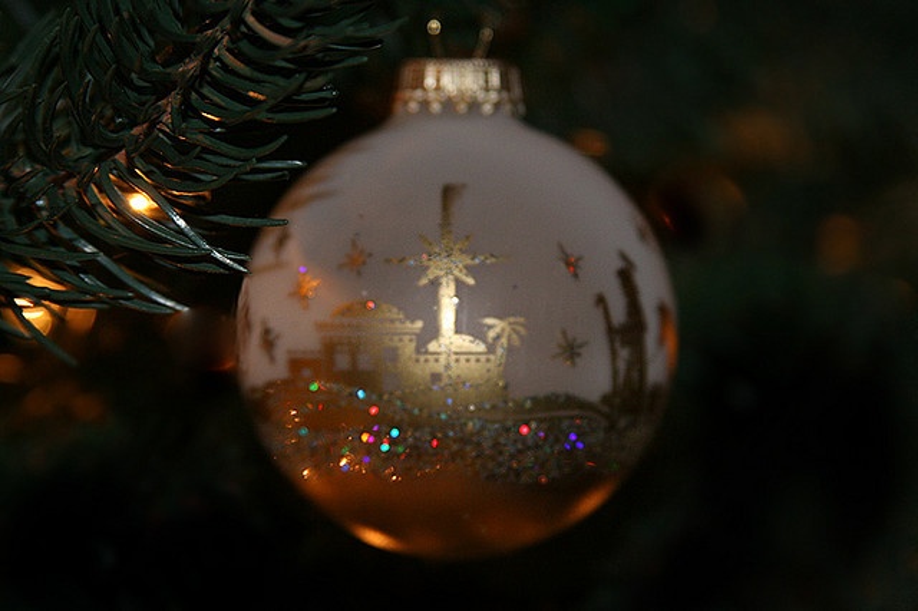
Query: Edge to edge, how wide is the glass ball ornament @ column 458, row 326 in centimeters? Reply in plain English.
Result: roughly 6.4 cm
Query: The glass ball ornament @ column 458, row 326 — depth in centimeters? Reply in plain English.
Result: Roughly 25.8 cm from the viewpoint.
Query: What is the direct line distance between the gold ornament cap @ column 458, row 88 and the glass ball ornament @ column 458, row 326 in centimeters? Reply in plain English.
Result: Somewhere around 4.7 cm.
